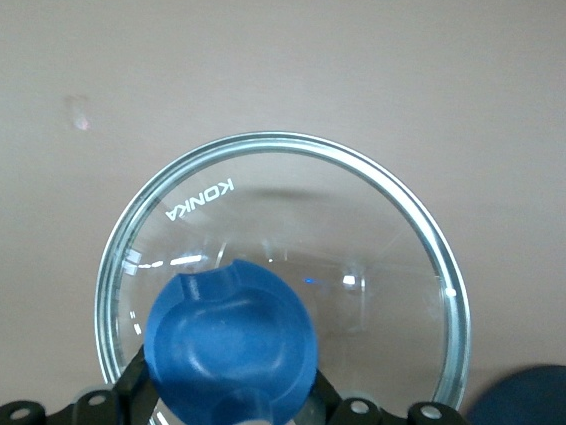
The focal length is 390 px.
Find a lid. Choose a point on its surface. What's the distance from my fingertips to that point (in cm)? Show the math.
Where the fingertips would meet: at (224, 363), depth ≈ 16.4 cm
Lid: at (298, 205), depth ≈ 32.0 cm
Ahead = object depth - fingertip depth = 32.0 - 16.4 = 15.6 cm
Right of the fingertips ≈ 5.1 cm
Down from the fingertips ≈ -7.2 cm
Straight-line distance = √(ahead² + right² + down²) = √(15.6² + 5.1² + (-7.2)²) = 17.9 cm
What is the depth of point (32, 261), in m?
0.336
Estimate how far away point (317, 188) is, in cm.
31.8
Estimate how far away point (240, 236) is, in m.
0.326
